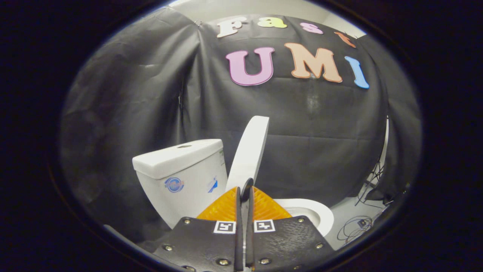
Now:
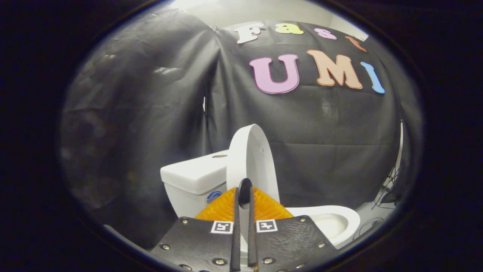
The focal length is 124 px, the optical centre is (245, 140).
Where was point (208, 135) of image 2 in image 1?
[183, 126]
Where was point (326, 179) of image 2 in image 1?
[300, 171]
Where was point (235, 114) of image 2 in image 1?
[209, 106]
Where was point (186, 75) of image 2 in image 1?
[162, 71]
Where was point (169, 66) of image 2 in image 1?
[147, 63]
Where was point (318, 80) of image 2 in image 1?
[293, 72]
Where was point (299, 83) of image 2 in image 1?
[273, 75]
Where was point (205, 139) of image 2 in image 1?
[180, 130]
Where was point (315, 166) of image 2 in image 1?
[287, 157]
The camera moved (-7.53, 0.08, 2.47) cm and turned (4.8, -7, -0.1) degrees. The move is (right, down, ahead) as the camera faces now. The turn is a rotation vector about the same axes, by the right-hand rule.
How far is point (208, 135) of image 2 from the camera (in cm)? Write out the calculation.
Match in image 1: (183, 126)
Lens distortion: too large to triangulate
Depth ~ 66.8 cm
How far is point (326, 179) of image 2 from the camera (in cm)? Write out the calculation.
Match in image 1: (300, 171)
Lens distortion: too large to triangulate
Depth ~ 58.6 cm
